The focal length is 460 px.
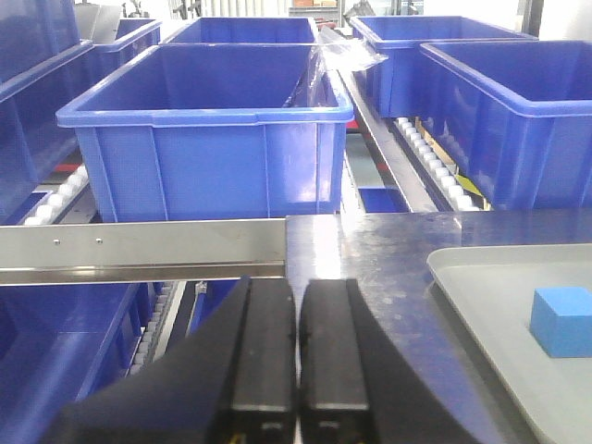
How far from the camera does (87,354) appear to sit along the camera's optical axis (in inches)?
38.29

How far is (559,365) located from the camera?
0.308 meters

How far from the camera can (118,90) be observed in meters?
0.699

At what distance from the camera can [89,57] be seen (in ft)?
3.013

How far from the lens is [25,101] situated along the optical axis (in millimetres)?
686

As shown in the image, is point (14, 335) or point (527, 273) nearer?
point (527, 273)

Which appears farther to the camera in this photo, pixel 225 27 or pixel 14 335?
pixel 225 27

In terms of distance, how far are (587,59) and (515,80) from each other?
0.132 metres

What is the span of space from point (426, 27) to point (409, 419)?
1.460 meters

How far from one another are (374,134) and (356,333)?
80.3cm

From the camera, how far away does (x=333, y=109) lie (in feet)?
1.778

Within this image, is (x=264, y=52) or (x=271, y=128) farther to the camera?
(x=264, y=52)

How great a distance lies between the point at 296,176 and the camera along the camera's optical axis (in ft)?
1.911

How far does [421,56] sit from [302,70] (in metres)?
0.254

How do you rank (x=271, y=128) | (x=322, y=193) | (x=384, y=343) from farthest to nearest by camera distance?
1. (x=322, y=193)
2. (x=271, y=128)
3. (x=384, y=343)

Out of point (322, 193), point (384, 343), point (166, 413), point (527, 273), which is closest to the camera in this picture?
point (166, 413)

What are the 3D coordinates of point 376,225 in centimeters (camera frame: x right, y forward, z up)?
(10.8, 53.9, -2.8)

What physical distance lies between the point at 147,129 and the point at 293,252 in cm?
22.7

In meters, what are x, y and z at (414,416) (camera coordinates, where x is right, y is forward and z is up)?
(0.019, 0.068, -0.032)

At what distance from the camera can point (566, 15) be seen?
1226mm

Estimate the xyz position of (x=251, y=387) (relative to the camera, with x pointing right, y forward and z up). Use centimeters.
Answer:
(-0.6, 7.9, -3.2)

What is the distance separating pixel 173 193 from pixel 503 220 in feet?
1.345

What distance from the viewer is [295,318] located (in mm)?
103
